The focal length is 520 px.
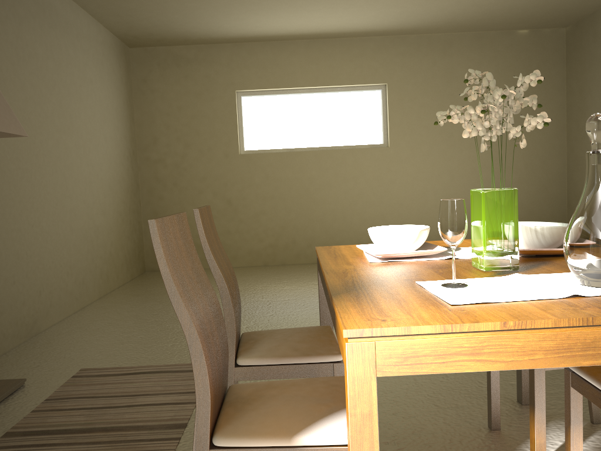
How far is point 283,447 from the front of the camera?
50.5 inches

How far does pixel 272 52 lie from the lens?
6904 millimetres

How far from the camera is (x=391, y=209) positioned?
7084 millimetres

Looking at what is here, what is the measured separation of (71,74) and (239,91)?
8.08ft

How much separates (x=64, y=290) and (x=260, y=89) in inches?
145

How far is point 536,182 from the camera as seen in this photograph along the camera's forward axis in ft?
23.2

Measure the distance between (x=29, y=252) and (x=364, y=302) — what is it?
3.60 metres

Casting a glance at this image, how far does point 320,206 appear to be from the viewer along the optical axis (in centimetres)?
707

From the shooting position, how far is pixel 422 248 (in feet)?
6.69

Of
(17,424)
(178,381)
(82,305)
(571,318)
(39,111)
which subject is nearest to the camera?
(571,318)

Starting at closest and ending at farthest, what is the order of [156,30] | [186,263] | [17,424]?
[186,263]
[17,424]
[156,30]

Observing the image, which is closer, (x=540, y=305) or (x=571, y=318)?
(x=571, y=318)

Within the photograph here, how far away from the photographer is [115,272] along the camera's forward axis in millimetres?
5933

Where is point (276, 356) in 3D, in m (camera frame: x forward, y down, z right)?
(1.88, 0.47, -0.09)

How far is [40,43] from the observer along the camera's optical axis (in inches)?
174

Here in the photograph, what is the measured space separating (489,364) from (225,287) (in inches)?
40.5

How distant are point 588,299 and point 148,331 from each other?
3.48 metres

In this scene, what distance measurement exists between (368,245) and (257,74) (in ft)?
17.4

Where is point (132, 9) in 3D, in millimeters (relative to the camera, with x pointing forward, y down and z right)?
(5451, -2259, -1755)

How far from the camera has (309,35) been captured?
6708 millimetres

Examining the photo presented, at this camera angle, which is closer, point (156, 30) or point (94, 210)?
point (94, 210)

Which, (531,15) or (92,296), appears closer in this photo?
(92,296)

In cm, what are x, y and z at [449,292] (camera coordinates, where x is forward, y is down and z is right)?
(132, 17, 38)
